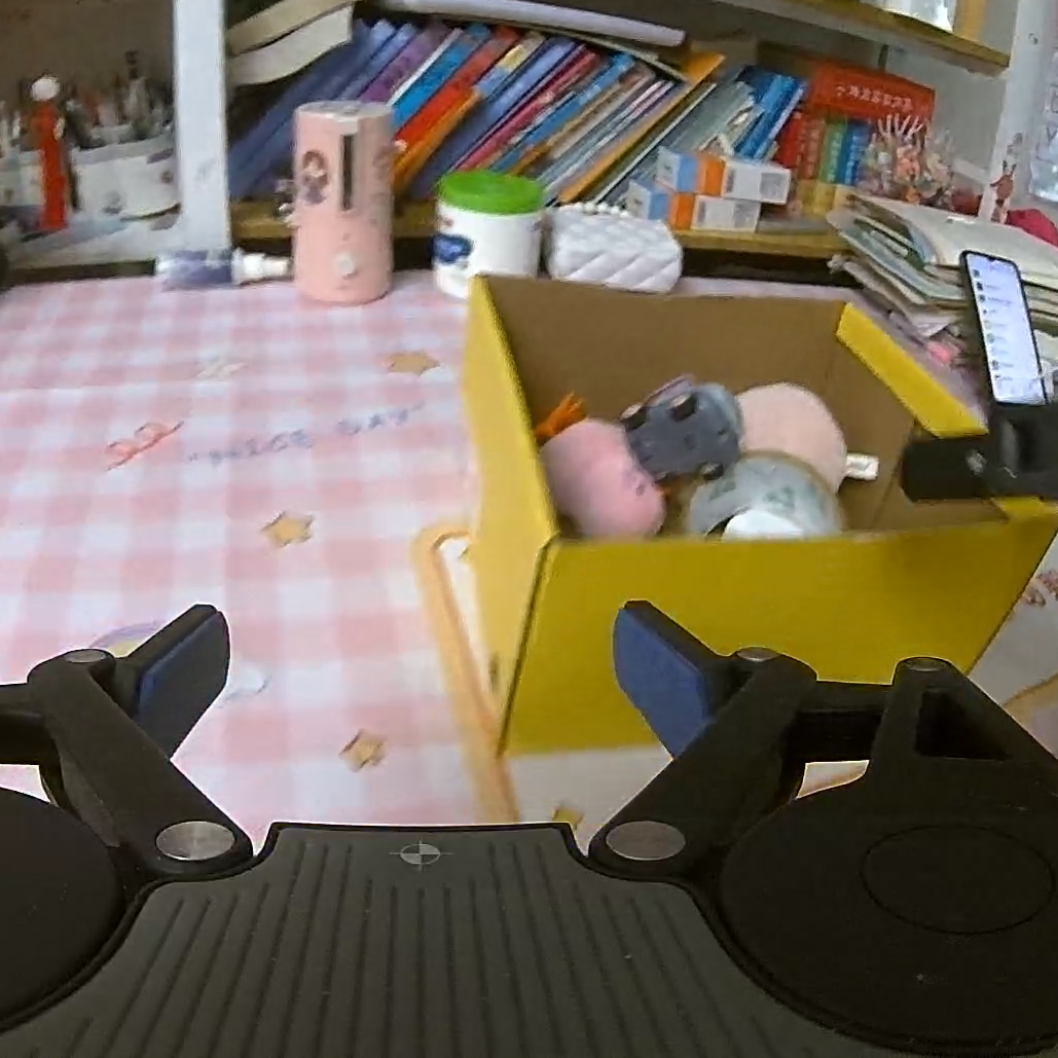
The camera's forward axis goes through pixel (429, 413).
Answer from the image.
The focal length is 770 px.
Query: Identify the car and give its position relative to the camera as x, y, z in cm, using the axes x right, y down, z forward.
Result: (12.5, -0.2, 35.7)
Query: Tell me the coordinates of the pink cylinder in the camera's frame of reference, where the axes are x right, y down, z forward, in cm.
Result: (-6.7, -18.1, 60.0)
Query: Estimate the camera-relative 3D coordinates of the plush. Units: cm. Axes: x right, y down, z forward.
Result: (9.0, 2.9, 38.4)
